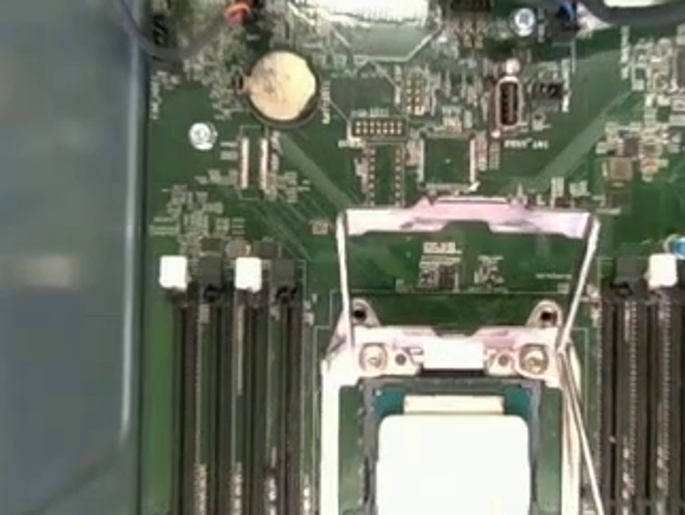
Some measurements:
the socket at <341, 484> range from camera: 24.9 cm.
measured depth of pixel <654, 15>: 23.2 cm.
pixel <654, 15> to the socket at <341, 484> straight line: 16.3 cm.
